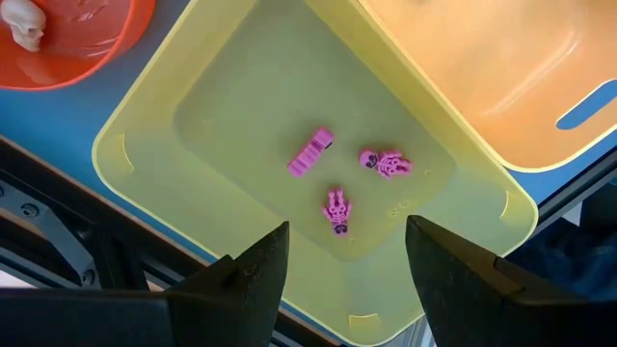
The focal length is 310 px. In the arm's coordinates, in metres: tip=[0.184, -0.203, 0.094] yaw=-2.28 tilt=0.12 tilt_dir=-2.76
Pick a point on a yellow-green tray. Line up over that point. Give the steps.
Yellow-green tray: pixel (145, 145)
Going straight down, the gripper lands at: (313, 152)
Offset right in the picture ≈ -0.091 m
Offset up in the picture ≈ 0.013 m
Picture right, in the arm's axes = (cos(yaw), sin(yaw)) = (cos(-2.28), sin(-2.28)) = (-0.651, -0.759)
Picture up, in the arm's axes = (-sin(yaw), cos(yaw)) = (0.759, -0.651)
Move = offset right × picture right + offset up × picture up = -0.091 × (-0.651, -0.759) + 0.013 × (0.759, -0.651) = (0.069, 0.061) m
New position = tip + move = (0.184, -0.203) + (0.069, 0.061) = (0.253, -0.142) m
Length of the move = √(0.069² + 0.061²) = 0.092 m
Lined up before moving (within 0.02 m)? 0.092 ≥ 0.02, so no
